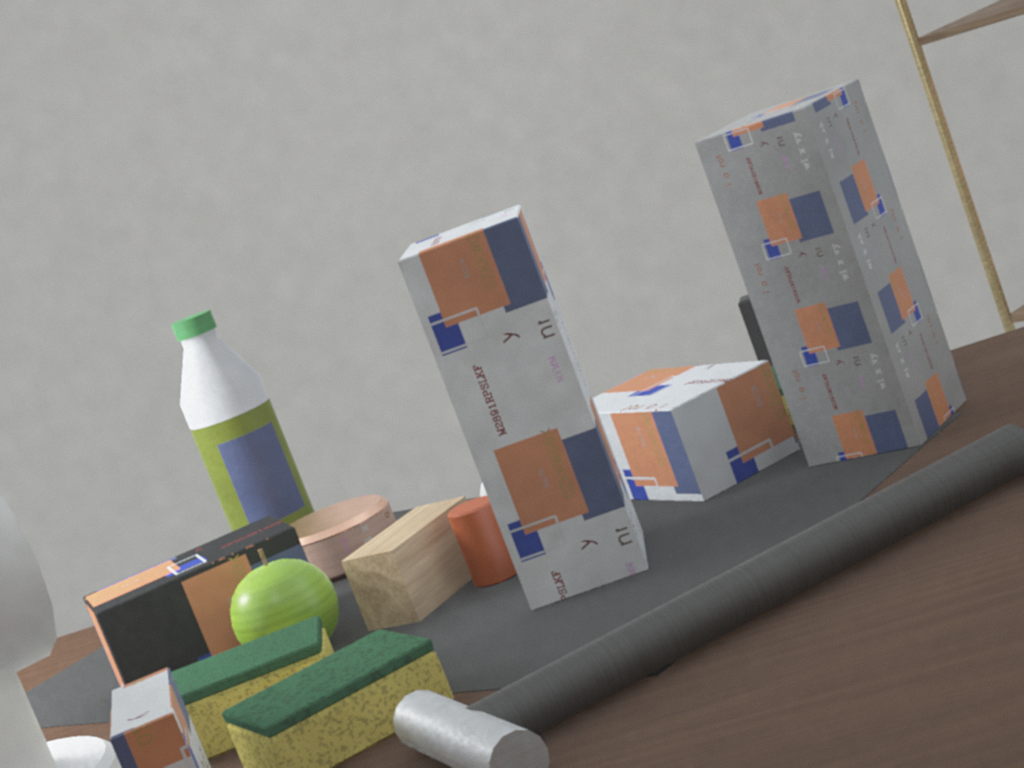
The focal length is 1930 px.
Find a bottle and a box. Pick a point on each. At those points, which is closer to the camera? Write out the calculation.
Bottle: pixel (236, 429), depth: about 137.2 cm
Box: pixel (525, 407), depth: about 101.5 cm
Comparison: 101.5 < 137.2
Answer: box
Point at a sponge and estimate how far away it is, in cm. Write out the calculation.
Location: (335, 703)
Edge pixels: (241, 758), (437, 656)
Size in the image = sqrt((437 - 241)^2 + (758 - 656)^2) = 221 px
Actual size: about 10.6 cm
Distance = focal length * actual size / size in the image = 1930 * 10.6 / 221 = 92.6 cm
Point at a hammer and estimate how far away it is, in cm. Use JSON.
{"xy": [698, 615], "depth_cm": 86.7}
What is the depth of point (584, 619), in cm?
98.5
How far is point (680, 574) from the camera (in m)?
1.000
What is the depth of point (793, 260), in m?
1.071
